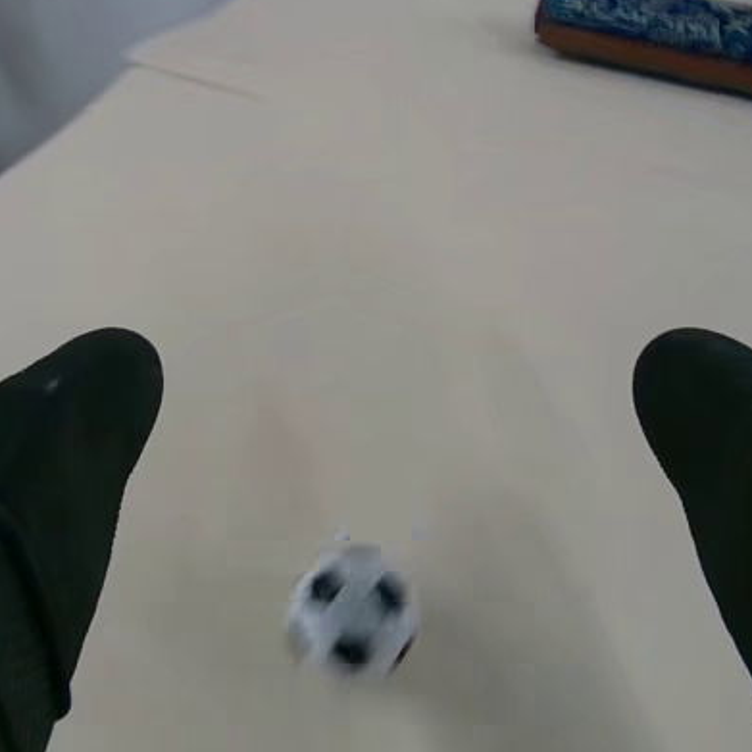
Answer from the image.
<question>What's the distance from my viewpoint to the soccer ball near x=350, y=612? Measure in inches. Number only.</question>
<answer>5.6</answer>
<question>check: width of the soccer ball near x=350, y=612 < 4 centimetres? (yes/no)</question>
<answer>yes</answer>
